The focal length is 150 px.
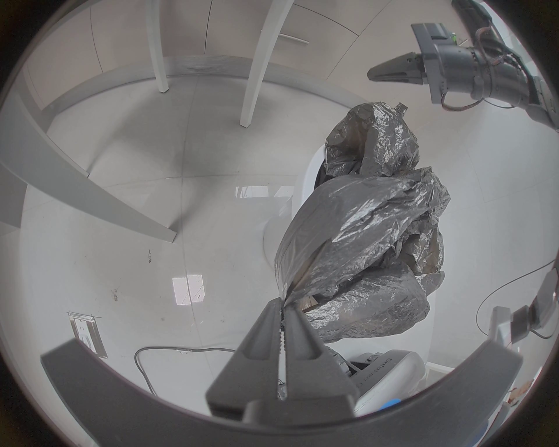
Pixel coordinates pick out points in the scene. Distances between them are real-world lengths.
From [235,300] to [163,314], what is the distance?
6.48 inches

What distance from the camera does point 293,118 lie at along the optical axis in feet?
1.599

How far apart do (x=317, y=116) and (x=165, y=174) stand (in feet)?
1.945

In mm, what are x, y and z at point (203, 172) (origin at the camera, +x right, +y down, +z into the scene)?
(-188, -127, 340)

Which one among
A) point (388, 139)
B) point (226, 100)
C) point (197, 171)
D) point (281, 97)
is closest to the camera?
point (388, 139)

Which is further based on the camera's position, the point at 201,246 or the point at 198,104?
the point at 198,104

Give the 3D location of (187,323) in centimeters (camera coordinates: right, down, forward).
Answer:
(-19.6, 21.3, 25.5)

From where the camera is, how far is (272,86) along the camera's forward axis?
495 mm

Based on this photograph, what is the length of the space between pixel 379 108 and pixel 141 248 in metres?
0.447

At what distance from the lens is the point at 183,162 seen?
0.326 m

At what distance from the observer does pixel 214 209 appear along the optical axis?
0.332 metres

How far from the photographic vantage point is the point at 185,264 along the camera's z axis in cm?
28.4

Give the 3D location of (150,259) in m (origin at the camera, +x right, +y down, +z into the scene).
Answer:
(-0.277, 0.077, 0.259)

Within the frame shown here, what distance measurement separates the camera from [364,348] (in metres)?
0.366

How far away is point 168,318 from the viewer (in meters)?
0.242

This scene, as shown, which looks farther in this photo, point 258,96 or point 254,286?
point 258,96

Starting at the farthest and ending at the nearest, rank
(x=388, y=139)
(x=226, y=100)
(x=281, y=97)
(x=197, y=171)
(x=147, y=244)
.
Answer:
(x=281, y=97)
(x=226, y=100)
(x=197, y=171)
(x=147, y=244)
(x=388, y=139)

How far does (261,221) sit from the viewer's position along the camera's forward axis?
0.365 meters

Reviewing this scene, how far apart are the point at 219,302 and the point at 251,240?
156 millimetres

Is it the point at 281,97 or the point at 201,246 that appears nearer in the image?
the point at 201,246

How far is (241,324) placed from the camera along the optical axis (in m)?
0.293

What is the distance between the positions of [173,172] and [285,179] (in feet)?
0.985

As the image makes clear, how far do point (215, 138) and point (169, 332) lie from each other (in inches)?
19.56
